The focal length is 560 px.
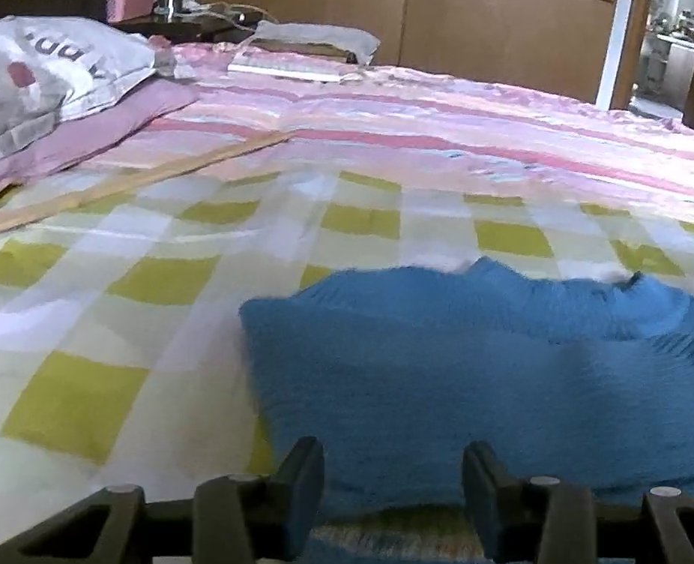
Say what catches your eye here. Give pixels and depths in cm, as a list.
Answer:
- small blue knit sweater (539,387): 21.5 cm
- pink striped quilt (464,124): 75.3 cm
- green-checked bedspread (89,342): 25.8 cm

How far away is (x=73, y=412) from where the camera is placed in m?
0.216

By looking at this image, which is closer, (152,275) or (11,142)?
(152,275)

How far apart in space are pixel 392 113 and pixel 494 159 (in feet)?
0.693

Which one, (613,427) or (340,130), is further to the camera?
(340,130)

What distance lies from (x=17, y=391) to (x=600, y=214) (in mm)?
480

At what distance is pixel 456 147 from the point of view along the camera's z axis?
2.116ft

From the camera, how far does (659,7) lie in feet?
16.046

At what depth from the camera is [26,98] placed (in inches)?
18.69

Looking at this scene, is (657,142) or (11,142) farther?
(657,142)

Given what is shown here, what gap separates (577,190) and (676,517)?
0.528 m

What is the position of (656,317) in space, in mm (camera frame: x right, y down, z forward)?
(188, 20, 305)

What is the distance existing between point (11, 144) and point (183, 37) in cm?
93.0

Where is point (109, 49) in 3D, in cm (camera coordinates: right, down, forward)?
(-30.7, -30.0, 63.0)

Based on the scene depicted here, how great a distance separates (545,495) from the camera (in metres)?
0.091

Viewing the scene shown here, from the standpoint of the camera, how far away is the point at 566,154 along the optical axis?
0.678 metres

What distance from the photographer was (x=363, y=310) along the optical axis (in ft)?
0.897

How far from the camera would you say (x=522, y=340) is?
239mm
